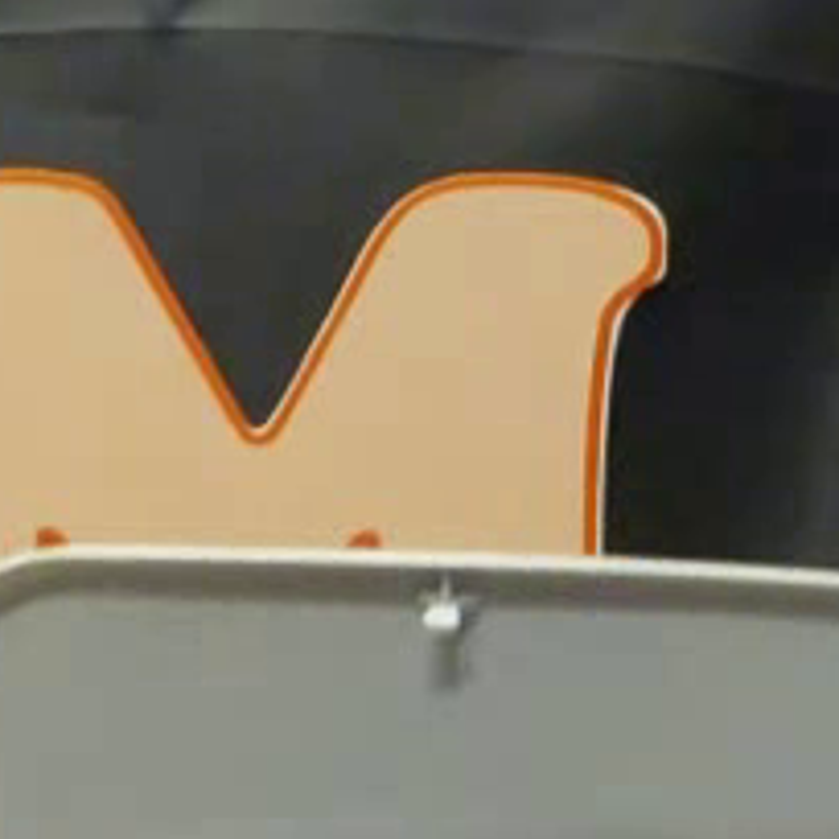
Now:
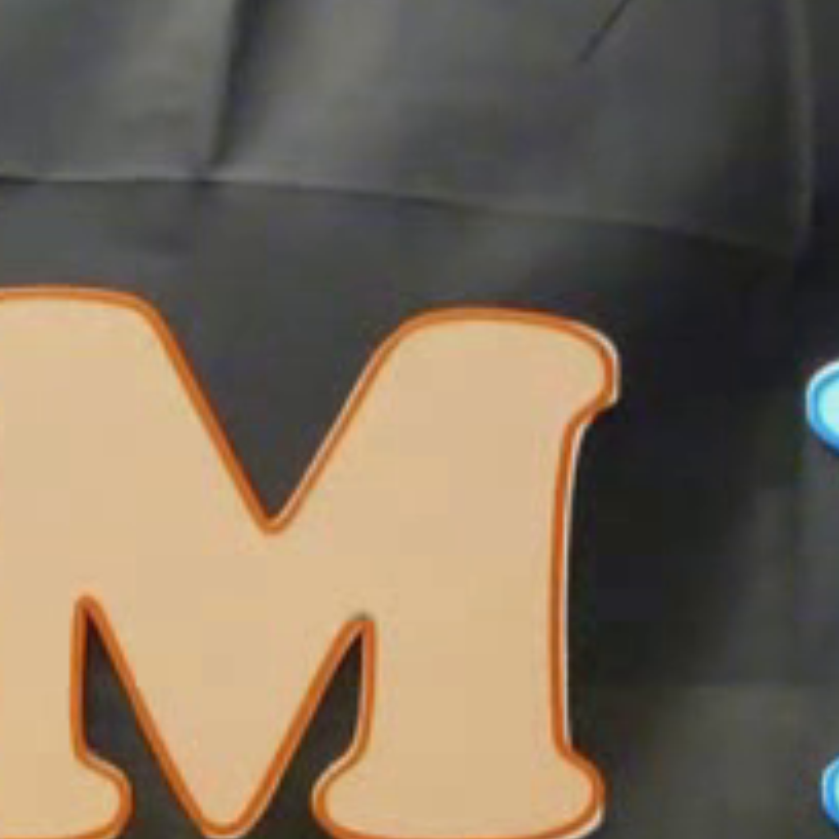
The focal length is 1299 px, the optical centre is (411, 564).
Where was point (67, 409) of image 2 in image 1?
[11, 312]
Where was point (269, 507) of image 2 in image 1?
[253, 412]
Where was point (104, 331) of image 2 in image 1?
[53, 217]
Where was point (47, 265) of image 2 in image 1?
out of view
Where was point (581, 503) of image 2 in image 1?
[622, 397]
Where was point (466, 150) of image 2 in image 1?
out of view
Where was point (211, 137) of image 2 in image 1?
out of view
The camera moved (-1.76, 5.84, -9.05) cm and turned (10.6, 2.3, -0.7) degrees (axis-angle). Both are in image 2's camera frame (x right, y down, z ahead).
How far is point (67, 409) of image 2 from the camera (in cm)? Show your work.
Match in image 1: (11, 312)
Lens distortion: too large to triangulate
Depth: about 59.8 cm
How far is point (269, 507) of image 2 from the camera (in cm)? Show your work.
Match in image 1: (253, 412)
Lens distortion: too large to triangulate
Depth: about 61.6 cm
